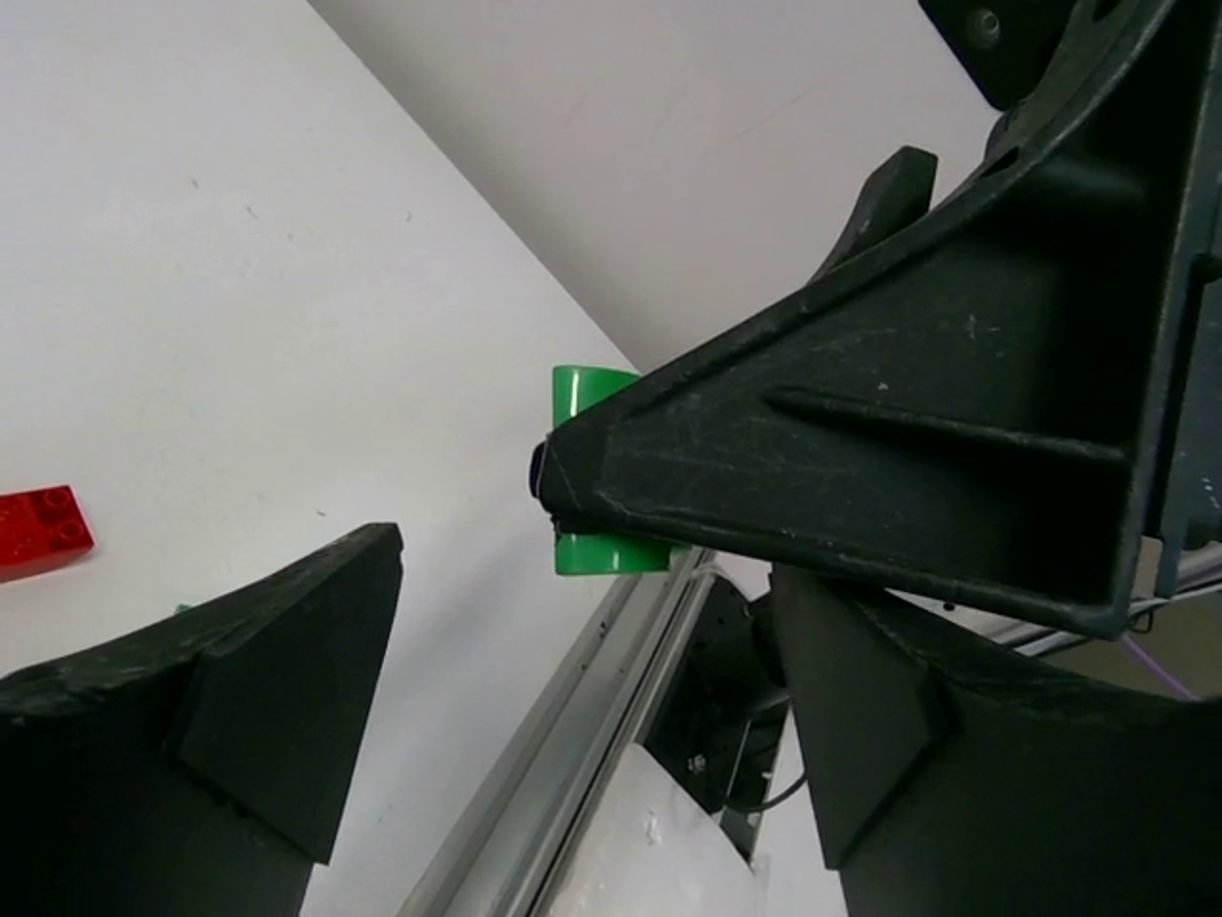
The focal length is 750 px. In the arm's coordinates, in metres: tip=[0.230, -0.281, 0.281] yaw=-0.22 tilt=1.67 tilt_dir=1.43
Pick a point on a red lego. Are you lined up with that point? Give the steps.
Red lego: at (44, 533)
Where the gripper would land if it went straight down: (580, 549)
Gap right in the picture ≈ -0.103 m
Gap up in the picture ≈ 0.107 m
Picture right, in the arm's axes = (cos(yaw), sin(yaw)) = (cos(-0.22), sin(-0.22)) = (0.976, -0.218)
Picture up, in the arm's axes = (-sin(yaw), cos(yaw)) = (0.218, 0.976)
Move = gap right · picture right + gap up · picture up = -0.103 · (0.976, -0.218) + 0.107 · (0.218, 0.976) = (-0.077, 0.127) m
New position = tip + move = (0.230, -0.281) + (-0.077, 0.127) = (0.153, -0.154) m
Distance to move = √((-0.077)² + 0.127²) = 0.149 m
Lined up (within 0.02 m)? 0.149 ≥ 0.02, so no
